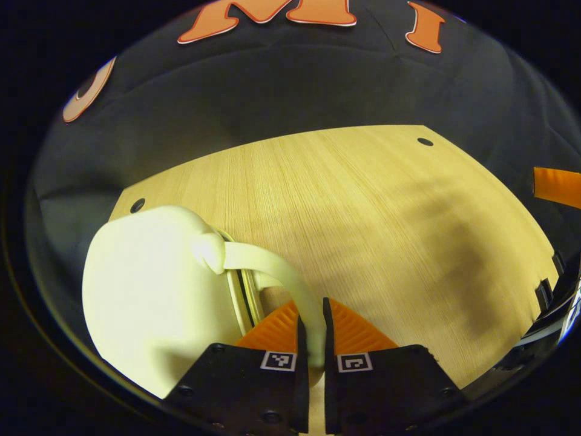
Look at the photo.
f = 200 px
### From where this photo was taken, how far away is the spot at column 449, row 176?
Its depth is about 299mm.

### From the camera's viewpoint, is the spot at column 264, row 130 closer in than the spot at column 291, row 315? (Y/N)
N

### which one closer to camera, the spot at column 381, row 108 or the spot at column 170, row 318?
The spot at column 170, row 318.

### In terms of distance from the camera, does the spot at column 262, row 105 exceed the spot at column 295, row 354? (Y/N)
Y

